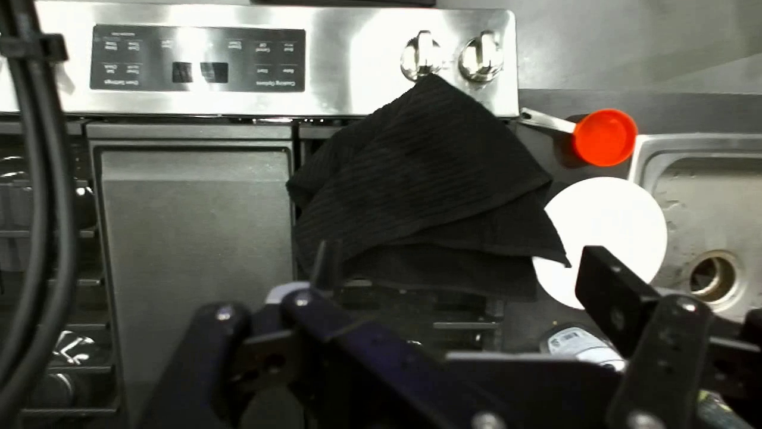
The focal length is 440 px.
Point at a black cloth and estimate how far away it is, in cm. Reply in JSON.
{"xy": [419, 186], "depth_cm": 46.3}
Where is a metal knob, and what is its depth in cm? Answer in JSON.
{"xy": [421, 54], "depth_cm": 49.8}
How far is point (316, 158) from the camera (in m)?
0.49
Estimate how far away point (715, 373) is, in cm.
11.5
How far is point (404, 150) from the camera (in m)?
0.47
